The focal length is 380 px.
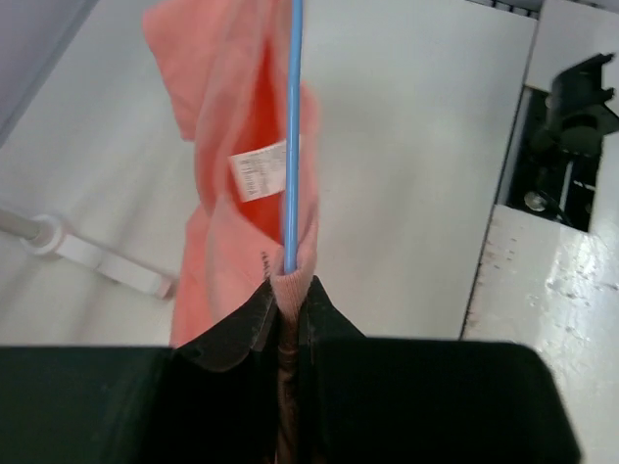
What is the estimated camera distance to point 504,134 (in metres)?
0.564

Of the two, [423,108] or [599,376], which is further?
[423,108]

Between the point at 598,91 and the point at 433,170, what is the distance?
0.201 metres

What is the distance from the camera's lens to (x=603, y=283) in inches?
19.60

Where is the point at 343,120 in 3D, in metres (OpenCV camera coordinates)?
(0.050, -0.165, 0.571)

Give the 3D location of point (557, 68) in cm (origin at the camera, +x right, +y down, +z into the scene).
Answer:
(38.5, -25.4, 59.5)

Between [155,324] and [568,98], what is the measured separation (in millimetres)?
564

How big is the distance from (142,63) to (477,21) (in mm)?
546

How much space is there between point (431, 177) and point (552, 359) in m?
0.278

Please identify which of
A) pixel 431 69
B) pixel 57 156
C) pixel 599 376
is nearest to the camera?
pixel 599 376

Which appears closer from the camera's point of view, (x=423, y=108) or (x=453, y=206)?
(x=453, y=206)

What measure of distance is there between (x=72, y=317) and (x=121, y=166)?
8.56 inches

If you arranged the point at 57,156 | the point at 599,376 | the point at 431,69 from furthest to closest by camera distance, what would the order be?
the point at 431,69 → the point at 57,156 → the point at 599,376

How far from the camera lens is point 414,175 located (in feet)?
1.788

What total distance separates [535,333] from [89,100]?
71.3cm

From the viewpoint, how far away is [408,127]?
568 mm

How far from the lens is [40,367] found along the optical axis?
0.032m

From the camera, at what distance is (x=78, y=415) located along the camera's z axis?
0.029m

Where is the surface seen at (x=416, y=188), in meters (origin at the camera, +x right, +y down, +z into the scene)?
(0.150, -0.061, 0.539)

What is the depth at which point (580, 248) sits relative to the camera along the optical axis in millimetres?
512

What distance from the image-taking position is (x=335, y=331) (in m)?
0.088

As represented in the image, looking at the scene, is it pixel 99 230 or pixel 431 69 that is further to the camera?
pixel 431 69

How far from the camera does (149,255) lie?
0.509 metres
